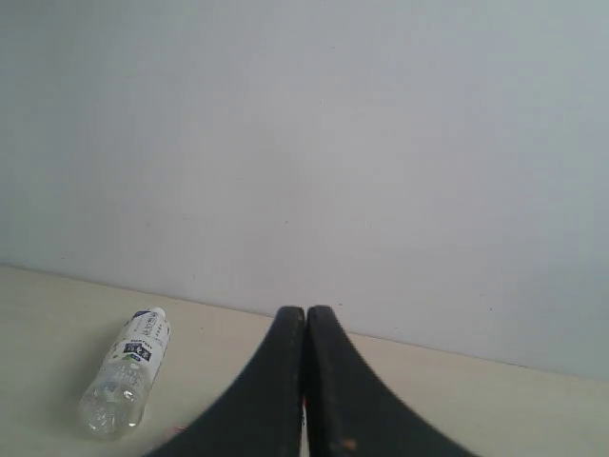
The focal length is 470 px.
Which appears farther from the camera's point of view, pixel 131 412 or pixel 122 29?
pixel 122 29

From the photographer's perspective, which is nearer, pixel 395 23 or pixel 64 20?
pixel 395 23

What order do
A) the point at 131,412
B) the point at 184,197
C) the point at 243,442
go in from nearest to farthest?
the point at 243,442 → the point at 131,412 → the point at 184,197

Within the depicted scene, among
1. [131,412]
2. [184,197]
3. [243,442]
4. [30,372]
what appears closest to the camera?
[243,442]

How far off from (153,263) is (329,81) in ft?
1.314

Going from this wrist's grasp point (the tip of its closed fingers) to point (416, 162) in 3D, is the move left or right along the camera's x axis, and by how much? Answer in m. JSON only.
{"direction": "right", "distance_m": 0.143}

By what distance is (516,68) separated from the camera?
528 mm

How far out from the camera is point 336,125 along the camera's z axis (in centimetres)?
59.7

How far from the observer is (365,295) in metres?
0.683

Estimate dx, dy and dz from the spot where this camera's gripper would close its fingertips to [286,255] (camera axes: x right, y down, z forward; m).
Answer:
(-0.024, 0.035, 0.567)

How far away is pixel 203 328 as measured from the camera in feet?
2.243

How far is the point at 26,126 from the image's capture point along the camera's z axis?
70.6 cm

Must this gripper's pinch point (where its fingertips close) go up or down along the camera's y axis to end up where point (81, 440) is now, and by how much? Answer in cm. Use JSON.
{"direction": "down", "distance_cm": 20.8}

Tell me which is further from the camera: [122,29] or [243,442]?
[122,29]

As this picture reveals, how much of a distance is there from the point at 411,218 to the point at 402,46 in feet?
0.712

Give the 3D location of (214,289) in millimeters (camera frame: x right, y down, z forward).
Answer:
(-140, 126, 740)

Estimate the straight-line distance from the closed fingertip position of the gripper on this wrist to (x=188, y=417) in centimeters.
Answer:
47.0

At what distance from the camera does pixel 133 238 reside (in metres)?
0.738

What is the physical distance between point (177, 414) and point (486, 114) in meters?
0.493

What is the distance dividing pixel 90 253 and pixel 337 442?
78.9cm

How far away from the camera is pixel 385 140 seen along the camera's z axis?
0.590 metres

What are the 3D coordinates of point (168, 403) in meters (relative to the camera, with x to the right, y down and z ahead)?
(-0.155, 0.223, 0.545)

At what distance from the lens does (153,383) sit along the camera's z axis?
0.571 m

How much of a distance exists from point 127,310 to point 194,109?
0.328 meters

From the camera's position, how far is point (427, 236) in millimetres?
627

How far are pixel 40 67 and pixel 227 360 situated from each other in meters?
0.483

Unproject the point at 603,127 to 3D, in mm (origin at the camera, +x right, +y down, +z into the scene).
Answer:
(337, -93, 531)
